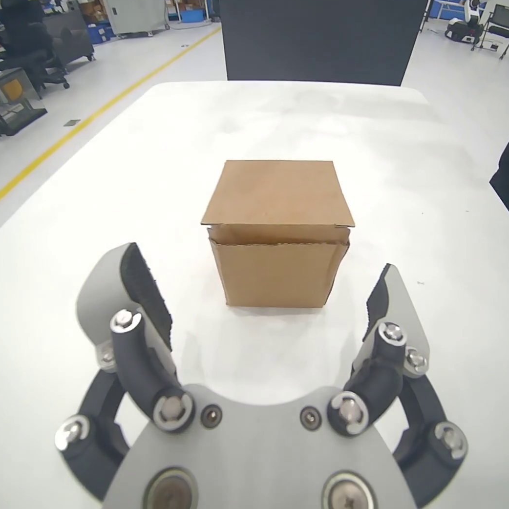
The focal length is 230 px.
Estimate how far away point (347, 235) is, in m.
0.129
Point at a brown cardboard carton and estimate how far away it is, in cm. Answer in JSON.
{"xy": [280, 221], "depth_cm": 12.7}
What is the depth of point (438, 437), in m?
0.064
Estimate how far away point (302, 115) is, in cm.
40.2
